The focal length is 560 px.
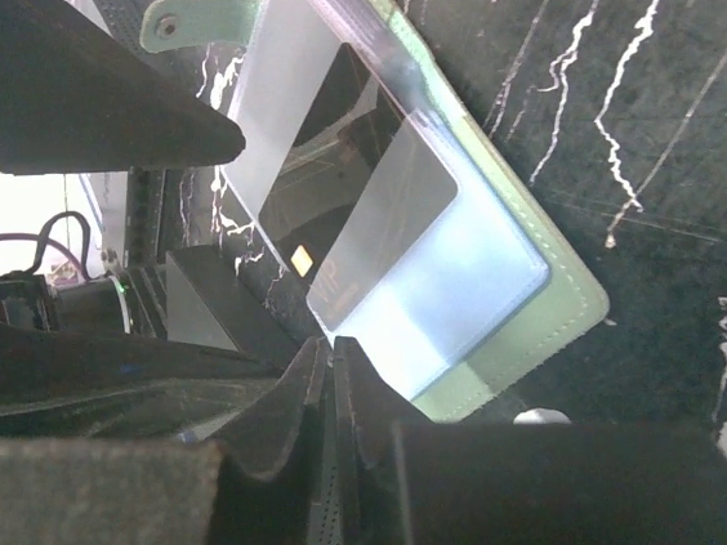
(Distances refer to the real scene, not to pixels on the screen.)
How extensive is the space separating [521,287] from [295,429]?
7.1 cm

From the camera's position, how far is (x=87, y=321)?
0.450 m

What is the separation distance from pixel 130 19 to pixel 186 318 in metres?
0.189

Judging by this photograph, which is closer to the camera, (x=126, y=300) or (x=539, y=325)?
(x=539, y=325)

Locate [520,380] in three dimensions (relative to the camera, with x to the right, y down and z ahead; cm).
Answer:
(4.1, 2.8, 14.8)

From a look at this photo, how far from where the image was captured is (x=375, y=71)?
0.150 meters

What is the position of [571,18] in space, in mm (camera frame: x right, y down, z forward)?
(44, -54, 119)

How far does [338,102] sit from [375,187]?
2.8 cm

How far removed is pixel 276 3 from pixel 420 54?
0.055 m

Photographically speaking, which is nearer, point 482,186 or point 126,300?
point 482,186

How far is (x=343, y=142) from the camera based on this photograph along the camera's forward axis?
167mm

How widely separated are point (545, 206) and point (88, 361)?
104mm

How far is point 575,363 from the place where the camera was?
0.439 feet

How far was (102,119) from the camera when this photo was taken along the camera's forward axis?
0.159 m

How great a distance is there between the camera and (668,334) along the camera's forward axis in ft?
0.378

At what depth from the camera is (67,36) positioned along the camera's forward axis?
0.138 m

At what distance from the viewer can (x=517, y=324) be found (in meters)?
0.138

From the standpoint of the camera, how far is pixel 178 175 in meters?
0.339

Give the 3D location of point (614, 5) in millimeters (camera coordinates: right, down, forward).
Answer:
(49, -53, 112)

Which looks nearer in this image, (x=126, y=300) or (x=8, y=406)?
(x=8, y=406)

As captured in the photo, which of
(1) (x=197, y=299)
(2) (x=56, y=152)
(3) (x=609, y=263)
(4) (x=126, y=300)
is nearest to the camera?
(3) (x=609, y=263)

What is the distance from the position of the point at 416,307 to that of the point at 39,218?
2.434ft

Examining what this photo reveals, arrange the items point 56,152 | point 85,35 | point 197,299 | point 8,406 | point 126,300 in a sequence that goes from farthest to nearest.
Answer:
point 126,300
point 197,299
point 56,152
point 85,35
point 8,406
